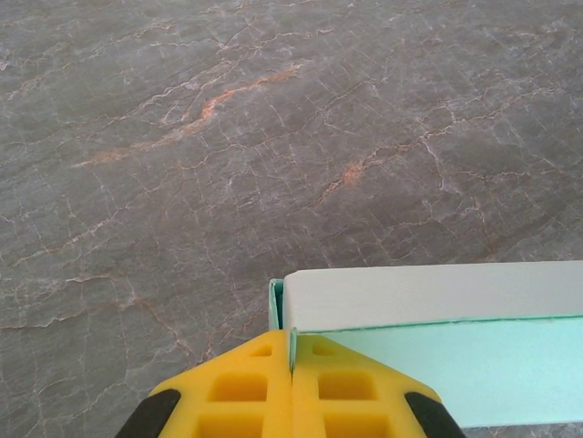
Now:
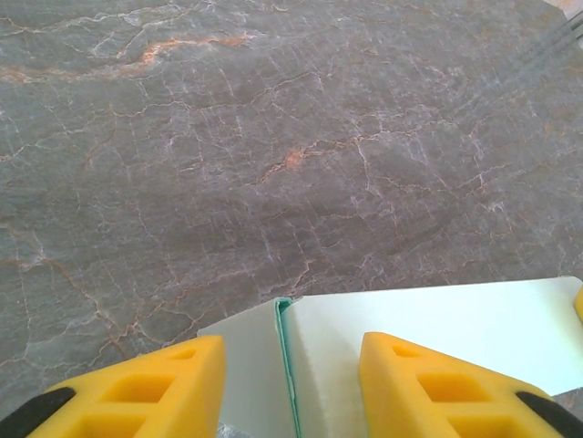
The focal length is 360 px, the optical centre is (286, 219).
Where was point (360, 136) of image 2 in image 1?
[427, 133]
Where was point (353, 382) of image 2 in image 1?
moved
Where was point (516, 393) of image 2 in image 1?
on the gripper
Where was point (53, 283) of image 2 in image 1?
[142, 318]
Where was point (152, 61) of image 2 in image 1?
[210, 115]
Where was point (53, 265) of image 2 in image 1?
[142, 303]
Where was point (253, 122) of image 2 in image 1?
[306, 146]
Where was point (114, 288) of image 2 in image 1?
[189, 320]
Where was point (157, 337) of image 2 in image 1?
hidden
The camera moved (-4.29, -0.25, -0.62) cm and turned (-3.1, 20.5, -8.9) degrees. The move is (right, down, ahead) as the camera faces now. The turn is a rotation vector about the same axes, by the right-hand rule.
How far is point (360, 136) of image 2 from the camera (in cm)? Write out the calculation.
Same point in image 1: (427, 133)
Lens distortion: small
With the camera's turn undone = (427, 133) rotated by (3.1, -20.5, 8.9) degrees = (305, 131)
Parallax in x = 305 − 360 = -55 px
Pixels from centre = 305 − 286 = 19 px
Depth = (focal length × move right − pixels from centre × move ahead) / parallax = (360 × (-4.29) − 19 × (-0.62)) / (-55) = (-1544.4 − (-11.78)) / (-55) = -1532.62 / (-55) = 27.9 cm
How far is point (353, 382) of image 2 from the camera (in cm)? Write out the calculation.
Same point in image 1: it moved, so can't triangulate
Depth ≈ 9.3 cm
